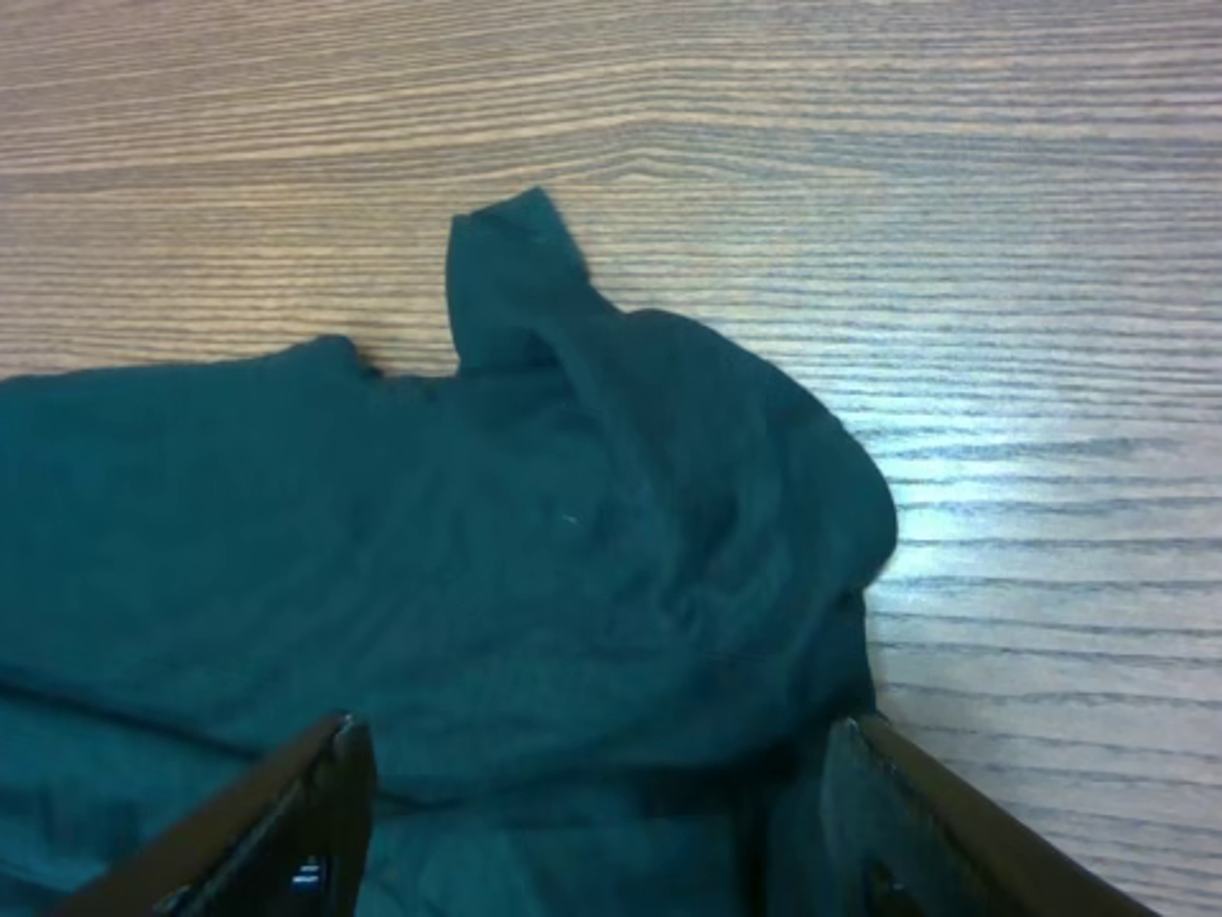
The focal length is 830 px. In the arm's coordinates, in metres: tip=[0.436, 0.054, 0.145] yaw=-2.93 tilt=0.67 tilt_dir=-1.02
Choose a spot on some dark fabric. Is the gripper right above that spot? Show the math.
Dark fabric: pixel (533, 556)
Spot straight below the gripper: (728, 679)
Error right in the image ≈ -0.062 m
Error up in the image ≈ 0.036 m
Image right, in the arm's axes = (cos(yaw), sin(yaw)) = (cos(-2.93), sin(-2.93)) = (-0.978, -0.210)
Image up, in the arm's axes = (-sin(yaw), cos(yaw)) = (0.210, -0.978)
Move = error right * image right + error up * image up = -0.062 * (-0.978, -0.210) + 0.036 * (0.210, -0.978) = (0.068, -0.022) m
New position = tip + move = (0.436, 0.054) + (0.068, -0.022) = (0.504, 0.032) m
Length of the move = sqrt(0.068^2 + (-0.022)^2) = 0.071 m
Lined up (within 0.02 m)? 0.071 >= 0.02, so no
